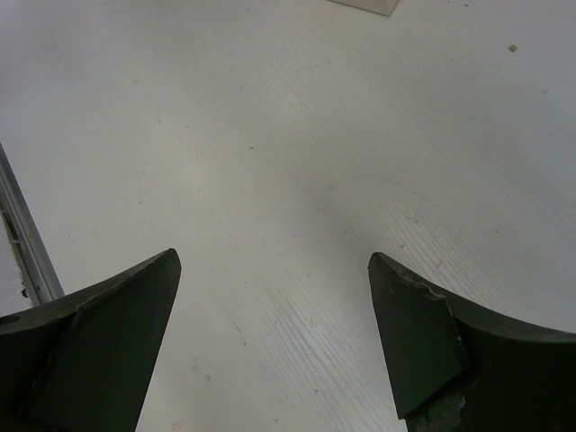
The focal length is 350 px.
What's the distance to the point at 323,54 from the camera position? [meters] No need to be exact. It's roughly 0.33 meters from the lens.
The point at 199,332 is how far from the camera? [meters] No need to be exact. Roughly 0.33 meters.
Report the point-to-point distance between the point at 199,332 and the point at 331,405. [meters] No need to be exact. About 0.13 meters.
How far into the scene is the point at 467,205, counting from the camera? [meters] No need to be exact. It's about 0.27 meters away.
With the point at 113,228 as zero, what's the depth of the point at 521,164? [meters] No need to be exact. That's about -0.12 meters.
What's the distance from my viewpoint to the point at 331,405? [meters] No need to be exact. Its depth is about 0.28 meters.
